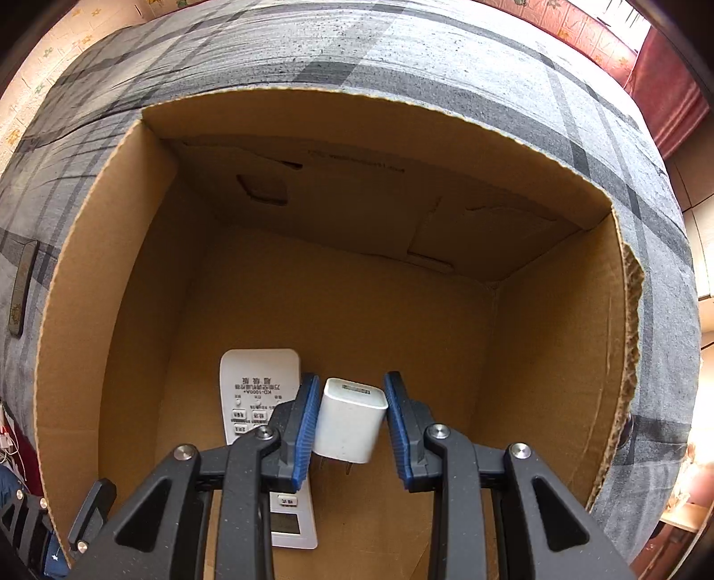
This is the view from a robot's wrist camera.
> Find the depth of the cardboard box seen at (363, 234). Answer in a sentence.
The cardboard box seen at (363, 234) has a depth from the camera of 15.4 centimetres.
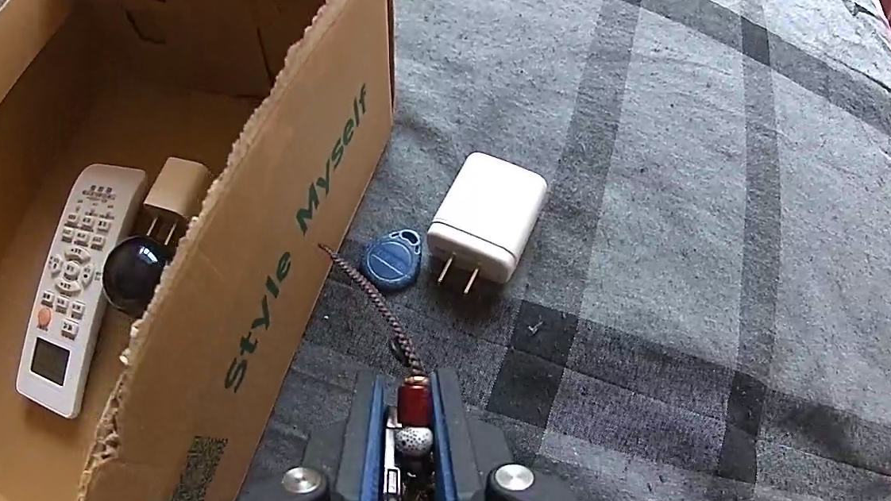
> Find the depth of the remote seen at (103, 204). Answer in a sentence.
The remote seen at (103, 204) has a depth from the camera of 21.8 centimetres.
